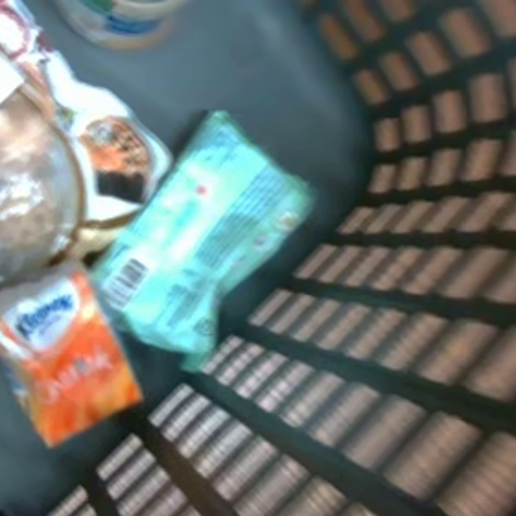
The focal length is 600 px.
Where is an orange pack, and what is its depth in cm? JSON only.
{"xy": [43, 323], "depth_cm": 26.2}
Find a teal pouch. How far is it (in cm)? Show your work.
Pixel: (227, 209)
Edges: (135, 334), (267, 157)
Span in pixels = sqrt((267 - 135)**2 + (334 - 157)**2) = 221 px
True span ~ 11.2 cm
Distance from the camera = focal length * true span / span in pixels = 600 * 11.2 / 221 = 30.4 cm
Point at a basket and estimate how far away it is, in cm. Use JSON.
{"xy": [498, 338], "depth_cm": 18.3}
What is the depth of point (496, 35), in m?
0.253
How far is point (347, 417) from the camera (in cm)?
20.3
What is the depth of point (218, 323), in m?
0.319
